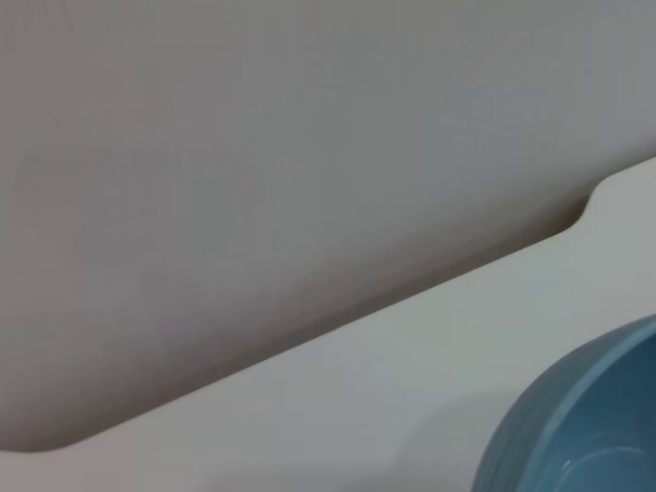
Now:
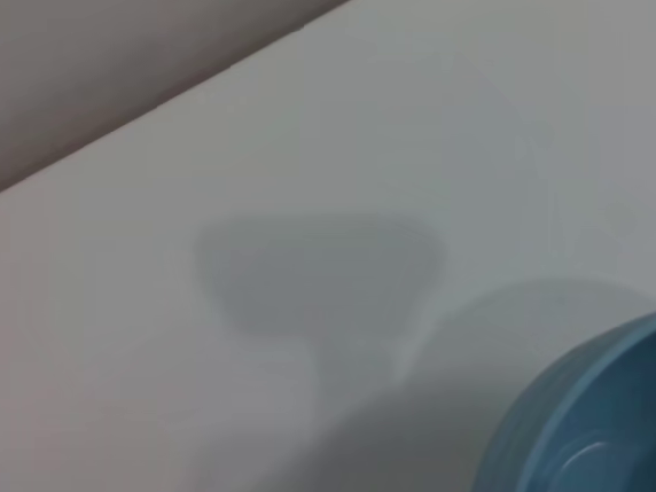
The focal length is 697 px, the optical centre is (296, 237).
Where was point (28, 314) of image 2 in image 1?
out of view
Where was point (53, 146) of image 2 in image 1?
[133, 395]
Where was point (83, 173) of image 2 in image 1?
[165, 428]
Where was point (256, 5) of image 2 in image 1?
[339, 283]
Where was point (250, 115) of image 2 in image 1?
[331, 387]
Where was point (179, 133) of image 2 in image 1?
[262, 397]
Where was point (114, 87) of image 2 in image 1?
[201, 345]
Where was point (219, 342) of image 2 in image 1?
out of view
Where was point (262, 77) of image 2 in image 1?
[344, 351]
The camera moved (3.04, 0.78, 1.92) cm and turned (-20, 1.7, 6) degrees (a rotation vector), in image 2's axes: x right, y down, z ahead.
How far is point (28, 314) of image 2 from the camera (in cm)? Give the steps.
Same point in image 1: out of view, so can't triangulate
Depth by eye ~ 29.9 cm
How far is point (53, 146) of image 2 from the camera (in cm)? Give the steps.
Same point in image 1: (133, 395)
Lens distortion: small
Corrected for the turn = (133, 395) rotated by (20, -1.7, -6) degrees = (119, 166)
Shift in x = 119 - 53 = 66 px
Pixels from centre = 119 - 296 = -177 px
Depth = (focal length * move right - pixels from centre * move ahead) / shift = (697 * 3.04 - (-177) * 1.92) / 66 = (2118.88 - (-339.84)) / 66 = 2458.72 / 66 = 37.3 cm
